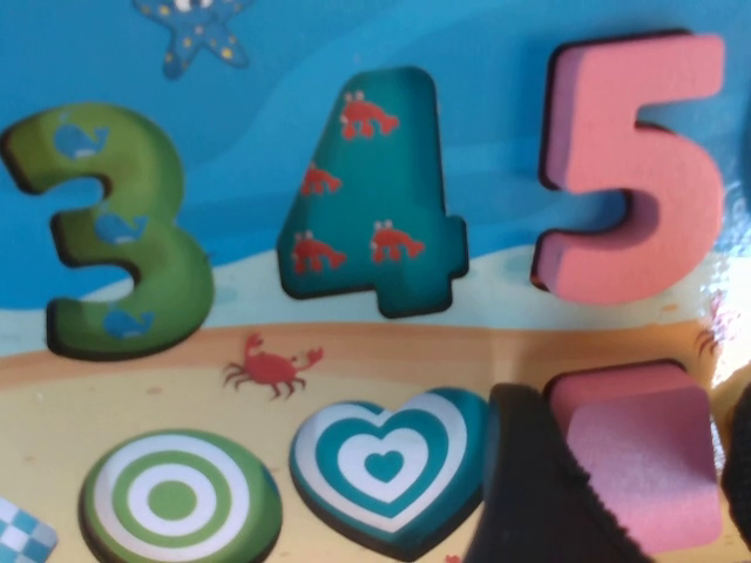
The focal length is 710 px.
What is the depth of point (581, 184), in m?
0.103
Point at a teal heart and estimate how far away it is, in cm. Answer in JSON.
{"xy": [384, 468], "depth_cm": 12.9}
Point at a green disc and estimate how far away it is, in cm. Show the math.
Position in the image: (176, 495)
Edge pixels: (81, 496), (279, 496)
Size in the image = 279 - 81 = 198 px
Real size ≈ 3.4 cm
Depth = focal length * real size / size in the image = 710 * 3.4 / 198 = 12.2 cm
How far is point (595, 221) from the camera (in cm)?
11.2
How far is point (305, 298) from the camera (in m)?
0.114
